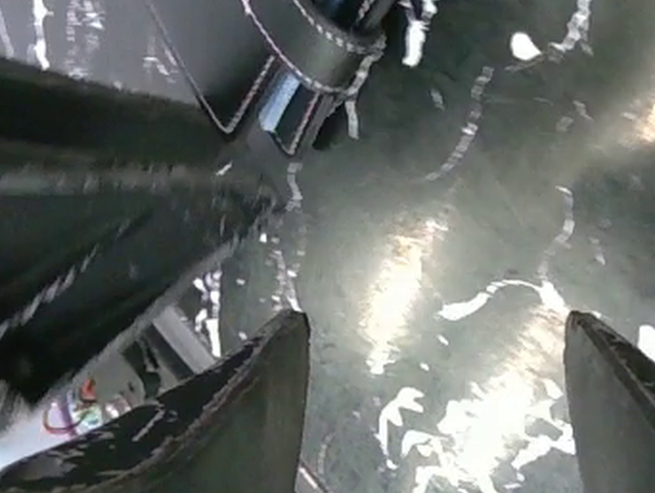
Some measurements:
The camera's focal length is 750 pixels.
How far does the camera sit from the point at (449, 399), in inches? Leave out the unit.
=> 8.4
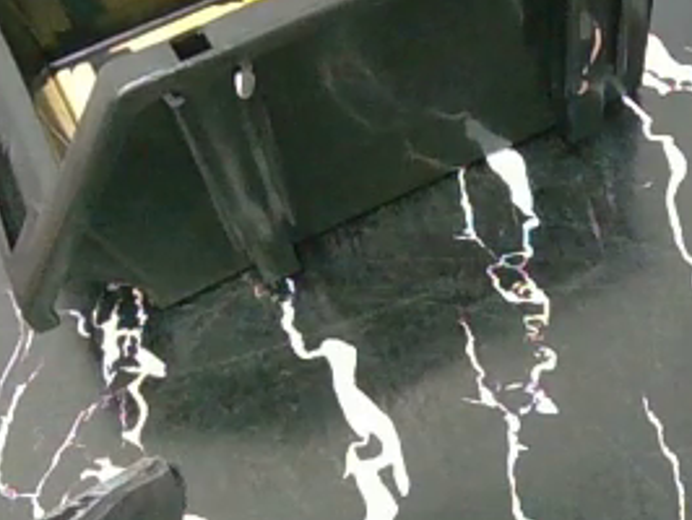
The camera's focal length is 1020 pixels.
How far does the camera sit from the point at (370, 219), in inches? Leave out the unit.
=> 10.8
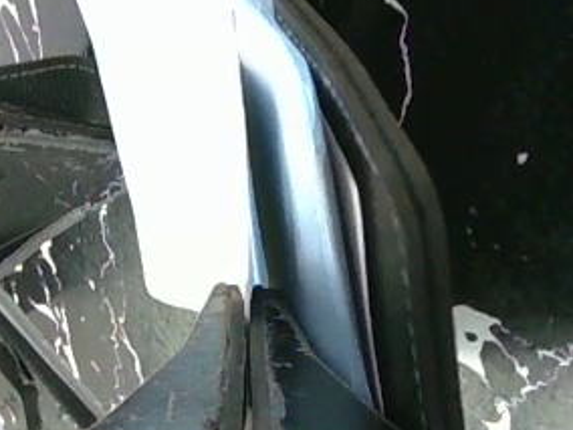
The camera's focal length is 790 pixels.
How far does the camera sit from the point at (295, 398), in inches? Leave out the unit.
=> 3.6
